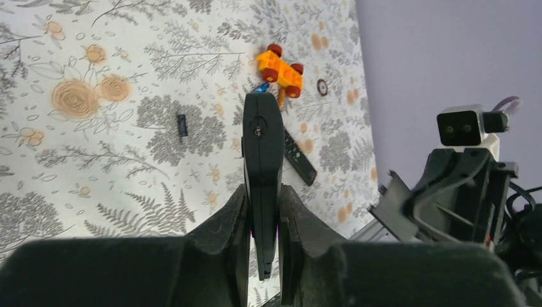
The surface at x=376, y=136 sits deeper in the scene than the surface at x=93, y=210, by 0.552 m.
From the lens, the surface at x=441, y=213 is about 0.250 m away.
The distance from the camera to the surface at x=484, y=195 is 0.256 m.
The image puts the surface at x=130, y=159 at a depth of 0.313 m.
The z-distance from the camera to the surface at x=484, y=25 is 0.630 m.
